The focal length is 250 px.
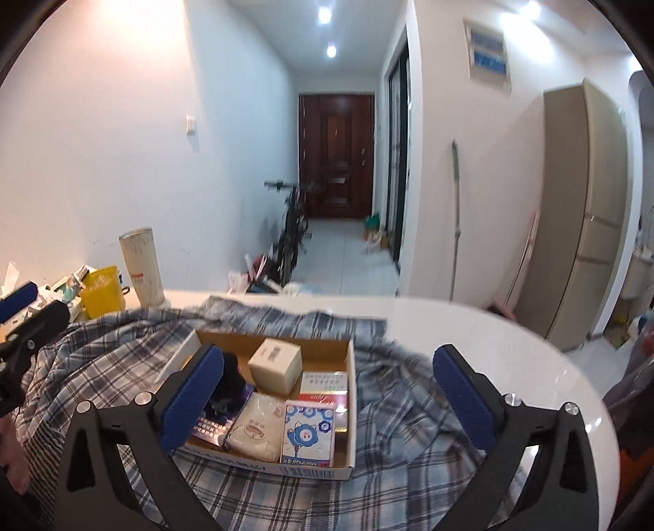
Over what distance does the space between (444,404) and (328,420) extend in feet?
0.470

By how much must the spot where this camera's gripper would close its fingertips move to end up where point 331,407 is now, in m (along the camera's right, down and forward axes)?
(0.004, 0.089, 0.082)

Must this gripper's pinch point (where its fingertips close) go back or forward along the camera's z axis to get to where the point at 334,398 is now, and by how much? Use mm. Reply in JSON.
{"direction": "forward", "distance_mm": 127}

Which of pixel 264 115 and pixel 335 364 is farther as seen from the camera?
pixel 264 115

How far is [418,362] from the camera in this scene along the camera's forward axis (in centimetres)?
29.7

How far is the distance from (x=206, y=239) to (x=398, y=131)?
205.6cm

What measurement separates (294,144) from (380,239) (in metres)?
2.018

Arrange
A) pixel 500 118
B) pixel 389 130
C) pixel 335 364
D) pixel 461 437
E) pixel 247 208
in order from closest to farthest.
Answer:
pixel 461 437 < pixel 335 364 < pixel 500 118 < pixel 247 208 < pixel 389 130

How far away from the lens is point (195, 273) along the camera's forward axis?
1298 millimetres

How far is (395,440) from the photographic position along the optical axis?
213mm

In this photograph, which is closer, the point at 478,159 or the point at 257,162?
the point at 478,159

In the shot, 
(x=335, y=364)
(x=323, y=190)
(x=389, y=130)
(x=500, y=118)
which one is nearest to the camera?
(x=335, y=364)

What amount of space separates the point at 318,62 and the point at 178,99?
2.623 m

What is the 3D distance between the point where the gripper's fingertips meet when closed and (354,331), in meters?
0.298

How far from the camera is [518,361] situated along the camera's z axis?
0.313 metres

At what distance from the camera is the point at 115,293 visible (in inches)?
16.17

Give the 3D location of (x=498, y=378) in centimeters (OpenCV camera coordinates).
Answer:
(26.1, 16.0, 29.0)

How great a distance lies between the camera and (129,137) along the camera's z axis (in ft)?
2.138

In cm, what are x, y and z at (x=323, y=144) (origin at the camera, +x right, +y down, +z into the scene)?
(-3.0, -205.4, 366.0)

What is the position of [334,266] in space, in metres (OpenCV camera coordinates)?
(0.088, -0.069, 2.527)

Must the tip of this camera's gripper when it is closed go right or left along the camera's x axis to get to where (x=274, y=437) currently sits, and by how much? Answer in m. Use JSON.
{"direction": "left", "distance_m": 0.053}

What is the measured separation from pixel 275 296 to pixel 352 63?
11.503 ft

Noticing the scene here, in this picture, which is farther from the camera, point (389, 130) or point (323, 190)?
point (323, 190)

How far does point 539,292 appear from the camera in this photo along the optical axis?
1.245m

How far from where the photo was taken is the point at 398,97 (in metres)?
2.064

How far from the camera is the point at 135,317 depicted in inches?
13.82

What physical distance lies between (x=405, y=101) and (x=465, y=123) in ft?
3.613
